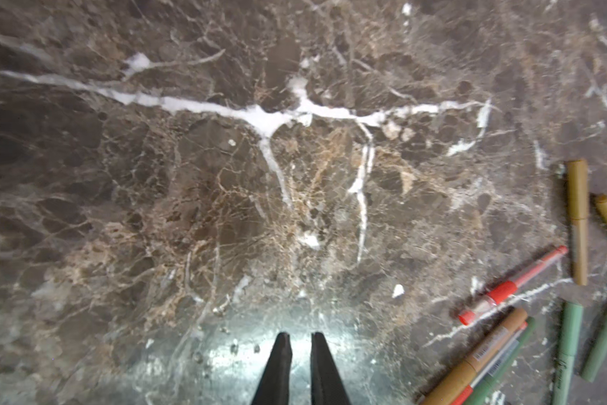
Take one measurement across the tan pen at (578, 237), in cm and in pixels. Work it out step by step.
True size: about 13.4 cm
Endpoints: (577, 160), (579, 285)
Size in the image = sqrt((579 - 577)^2 + (285 - 160)^2) = 125 px
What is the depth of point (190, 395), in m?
0.130
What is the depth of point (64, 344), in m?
0.107
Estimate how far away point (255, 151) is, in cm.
12.7
